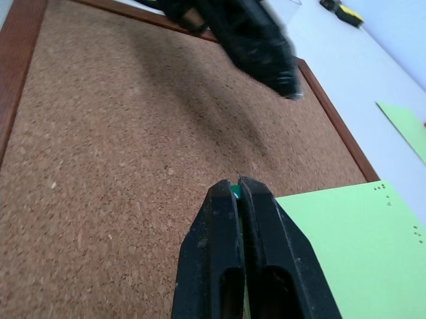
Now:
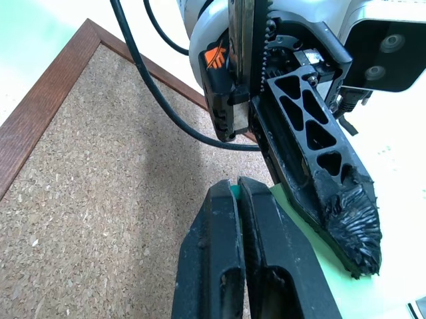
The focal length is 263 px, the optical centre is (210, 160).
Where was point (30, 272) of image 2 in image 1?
[59, 210]
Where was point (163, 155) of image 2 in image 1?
[156, 83]
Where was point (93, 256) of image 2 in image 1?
[117, 186]
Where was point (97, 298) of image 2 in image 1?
[135, 220]
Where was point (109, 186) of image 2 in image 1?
[110, 122]
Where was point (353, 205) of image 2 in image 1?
moved
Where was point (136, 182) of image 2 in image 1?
[137, 113]
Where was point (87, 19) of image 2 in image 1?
out of view
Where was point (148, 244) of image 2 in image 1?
[170, 165]
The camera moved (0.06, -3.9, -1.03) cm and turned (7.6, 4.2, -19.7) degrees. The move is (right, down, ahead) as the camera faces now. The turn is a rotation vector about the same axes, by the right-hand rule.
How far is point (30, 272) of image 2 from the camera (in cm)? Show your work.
Match in image 1: (59, 210)
Lens distortion: small
Without the rotation = (59, 210) rotated by (-7.6, -4.2, 19.7) degrees = (14, 188)
Shift in y = 188 - 272 = -84 px
Pixels from centre = 188 - 160 = 28 px
Depth = (focal length × move down - pixels from centre × move ahead) / shift = (263 × (-3.9) - 28 × (-1.03)) / (-84) = (-1025.7 - (-28.84)) / (-84) = -996.86 / (-84) = 11.9 cm
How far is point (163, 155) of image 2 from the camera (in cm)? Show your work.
Match in image 1: (156, 83)
Lens distortion: small
Without the rotation = (156, 83) rotated by (-7.6, -4.2, 19.7) degrees = (161, 102)
Shift in y = 102 - 155 = -53 px
Pixels from centre = 102 - 160 = -58 px
Depth = (focal length × move down - pixels from centre × move ahead) / shift = (263 × (-3.9) - (-58) × (-1.03)) / (-53) = (-1025.7 - 59.74) / (-53) = -1085.44 / (-53) = 20.5 cm
